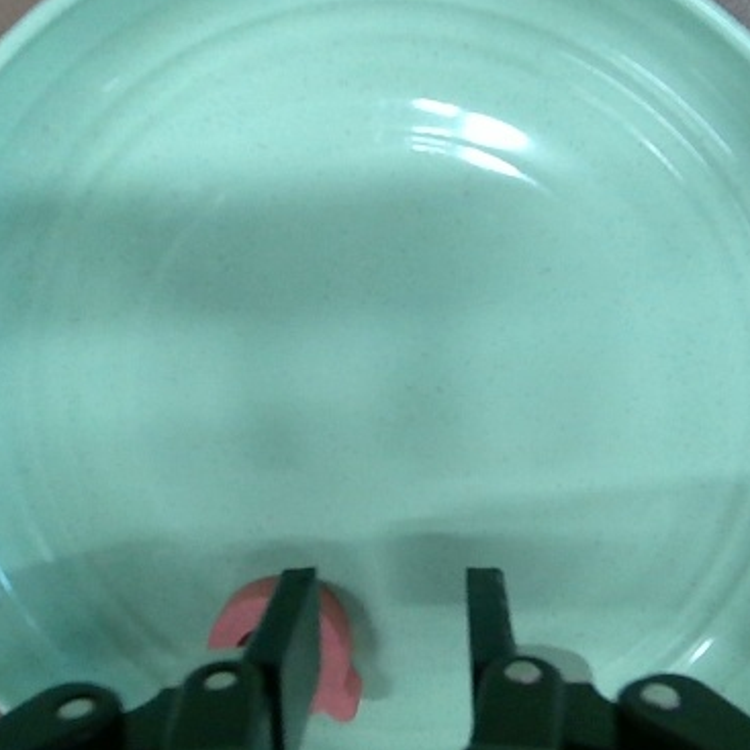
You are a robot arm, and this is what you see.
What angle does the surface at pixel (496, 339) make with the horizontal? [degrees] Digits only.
1
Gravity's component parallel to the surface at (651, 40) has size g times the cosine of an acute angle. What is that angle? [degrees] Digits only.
38
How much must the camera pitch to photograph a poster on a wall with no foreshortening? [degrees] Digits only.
72
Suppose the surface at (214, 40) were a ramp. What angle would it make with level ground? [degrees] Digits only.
36
